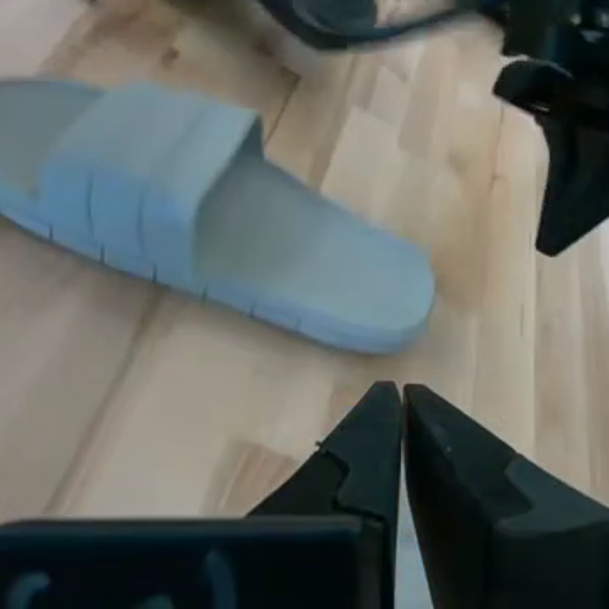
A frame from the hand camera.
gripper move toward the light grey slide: left by 8.8 cm, then up by 1.1 cm, then forward by 15.4 cm
